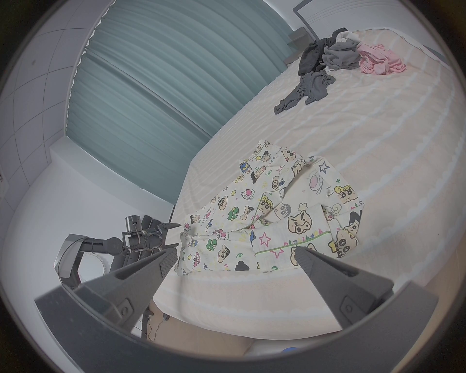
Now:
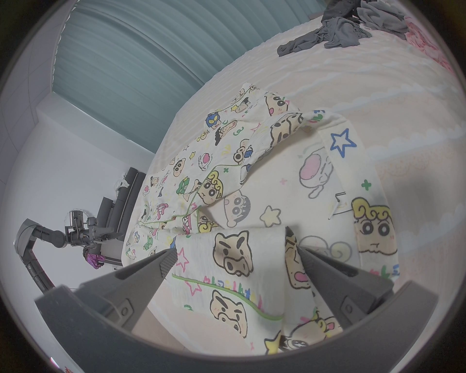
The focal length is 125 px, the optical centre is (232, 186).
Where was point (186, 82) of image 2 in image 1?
[195, 136]
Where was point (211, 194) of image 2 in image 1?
[266, 207]
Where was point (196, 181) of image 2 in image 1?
[246, 207]
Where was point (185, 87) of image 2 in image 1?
[195, 140]
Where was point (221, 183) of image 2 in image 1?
[270, 201]
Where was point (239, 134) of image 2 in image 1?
[270, 174]
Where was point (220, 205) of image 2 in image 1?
[272, 213]
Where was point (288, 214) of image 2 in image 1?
[310, 203]
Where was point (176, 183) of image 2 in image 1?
[224, 214]
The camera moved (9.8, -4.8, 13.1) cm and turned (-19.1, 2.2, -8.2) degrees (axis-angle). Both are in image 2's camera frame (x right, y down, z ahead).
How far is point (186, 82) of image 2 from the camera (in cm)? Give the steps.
Match in image 1: (195, 136)
Lens distortion: too large to triangulate
Depth ≈ 112.5 cm
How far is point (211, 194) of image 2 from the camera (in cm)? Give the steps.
Match in image 1: (266, 207)
Lens distortion: small
With the camera's turn undone = (266, 207) rotated by (19.1, -2.2, 8.2) degrees = (260, 169)
Disparity in x = 260 − 211 = 49 px
Pixels from centre = 260 − 232 = 28 px
Depth = (focal length × move right − pixels from centre × move ahead) ÷ disparity = (125 × 9.8 − 28 × 13.1) ÷ 49 = (1225 − 366.8) ÷ 49 = 858.2 ÷ 49 = 17.5 cm
